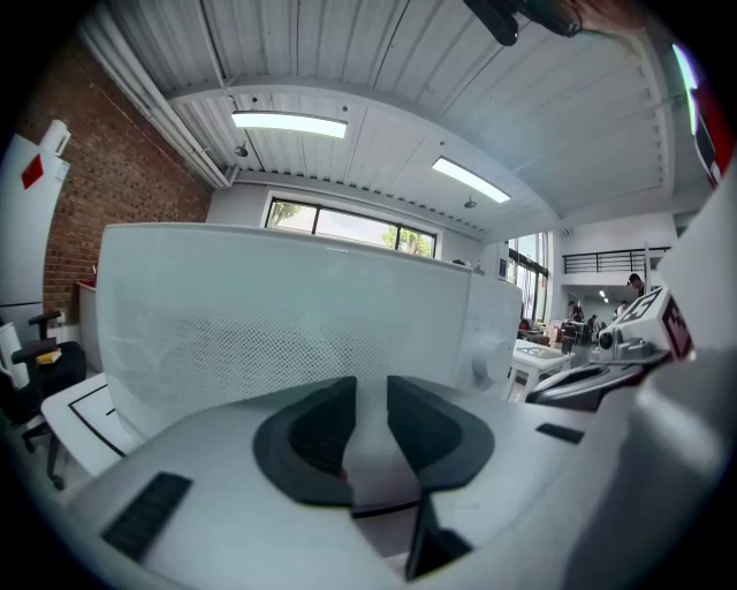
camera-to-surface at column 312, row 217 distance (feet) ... 10
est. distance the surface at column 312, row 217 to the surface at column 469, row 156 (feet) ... 9
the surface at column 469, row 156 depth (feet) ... 5
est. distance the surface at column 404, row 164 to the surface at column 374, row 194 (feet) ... 3
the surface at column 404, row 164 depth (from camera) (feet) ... 7
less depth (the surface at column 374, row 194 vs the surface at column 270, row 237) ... surface at column 270, row 237
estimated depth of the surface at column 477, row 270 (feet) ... 11
